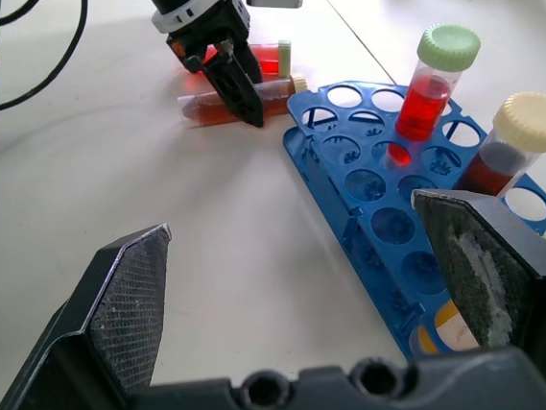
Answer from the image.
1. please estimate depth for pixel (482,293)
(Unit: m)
0.074
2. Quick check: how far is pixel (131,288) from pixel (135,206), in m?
0.226
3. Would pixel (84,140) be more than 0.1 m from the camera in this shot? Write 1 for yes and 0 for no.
1
